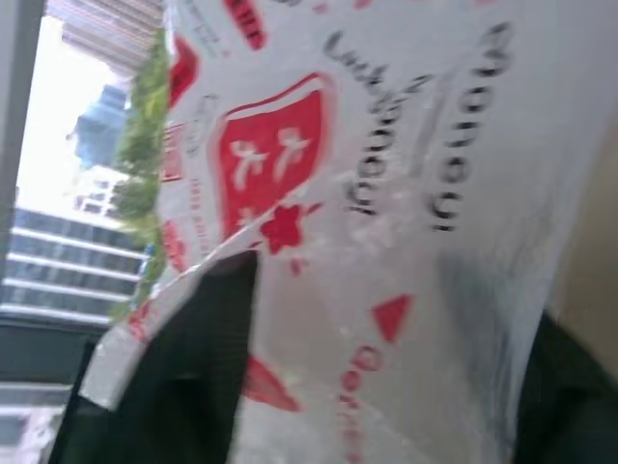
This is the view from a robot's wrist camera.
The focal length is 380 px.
So how far is the spot at column 191, row 14 from the spot at column 491, row 114? Give it in m. Round it. Reply in plain English.
Answer: The distance of the spot at column 191, row 14 from the spot at column 491, row 114 is about 0.16 m.
So how far is the spot at column 275, row 122 from the spot at column 312, row 217? Give it in m. Round it. Reply in plain English.
Answer: The distance of the spot at column 275, row 122 from the spot at column 312, row 217 is about 0.05 m.
So how far is the spot at column 329, row 114 from the spot at column 277, row 239? Give it in m. Round it. Reply in plain English.
Answer: The distance of the spot at column 329, row 114 from the spot at column 277, row 239 is about 0.04 m.
